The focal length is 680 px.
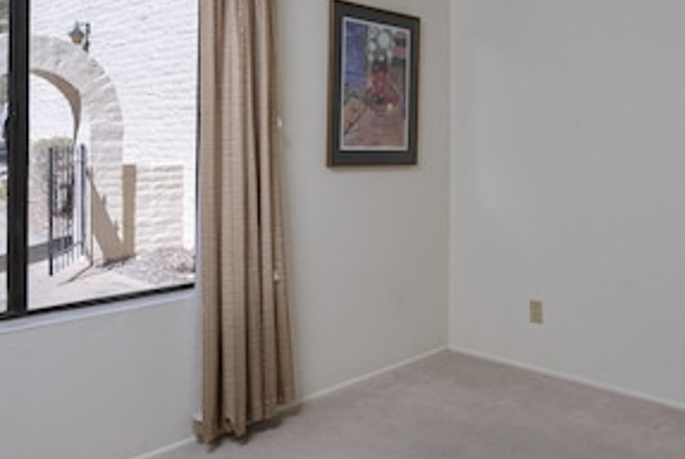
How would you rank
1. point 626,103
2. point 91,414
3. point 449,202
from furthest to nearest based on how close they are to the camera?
point 449,202 → point 626,103 → point 91,414

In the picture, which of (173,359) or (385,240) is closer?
(173,359)

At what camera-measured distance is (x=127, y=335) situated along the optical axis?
2.58 metres

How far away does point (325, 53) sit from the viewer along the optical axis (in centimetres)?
306

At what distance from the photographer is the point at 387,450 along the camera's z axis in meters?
2.72

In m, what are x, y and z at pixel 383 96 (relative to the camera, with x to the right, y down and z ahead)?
(0.21, -0.67, 3.35)

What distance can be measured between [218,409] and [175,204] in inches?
31.9

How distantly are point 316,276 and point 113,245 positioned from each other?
919mm

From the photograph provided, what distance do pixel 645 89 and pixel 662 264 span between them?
2.61 feet

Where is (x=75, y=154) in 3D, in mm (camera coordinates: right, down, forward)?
(-963, -285, 2513)

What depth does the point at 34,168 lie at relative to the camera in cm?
240

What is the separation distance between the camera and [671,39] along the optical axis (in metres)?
2.92

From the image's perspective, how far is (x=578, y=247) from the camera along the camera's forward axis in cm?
334

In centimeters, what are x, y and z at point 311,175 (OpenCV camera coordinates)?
(-13, -26, 310)

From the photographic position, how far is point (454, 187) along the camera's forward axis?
12.5 ft

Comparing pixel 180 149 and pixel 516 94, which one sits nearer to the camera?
pixel 180 149

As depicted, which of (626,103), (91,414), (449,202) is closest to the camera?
(91,414)

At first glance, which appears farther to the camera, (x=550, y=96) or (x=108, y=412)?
(x=550, y=96)

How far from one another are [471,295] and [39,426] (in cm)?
224

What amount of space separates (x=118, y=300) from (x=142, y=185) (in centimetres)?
44

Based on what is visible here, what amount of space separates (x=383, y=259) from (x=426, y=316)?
51 centimetres

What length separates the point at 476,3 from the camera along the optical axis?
3.58 metres

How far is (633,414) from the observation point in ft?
9.94
